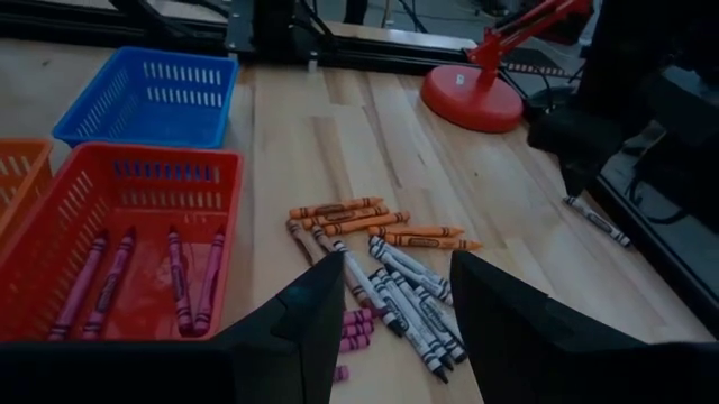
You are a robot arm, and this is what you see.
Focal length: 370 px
side-to-side offset of the red basket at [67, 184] from fingertips
Use centimetres. Use signs: + is right. -20.2
Approach-axis distance from fingertips to the red basket, please. Use centimetres. 12.6
